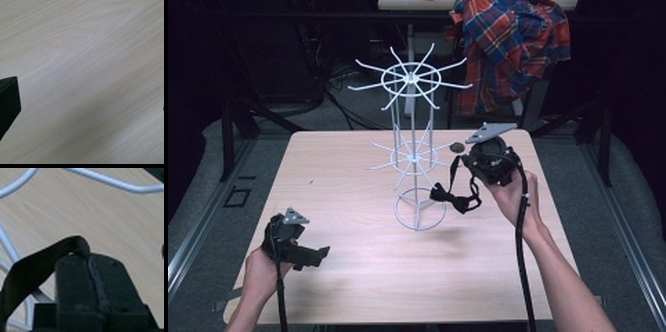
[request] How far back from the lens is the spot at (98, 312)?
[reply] ~8.1 cm
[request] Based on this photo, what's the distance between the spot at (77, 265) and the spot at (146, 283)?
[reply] ~29.7 cm
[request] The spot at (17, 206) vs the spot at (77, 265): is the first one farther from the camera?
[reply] Yes
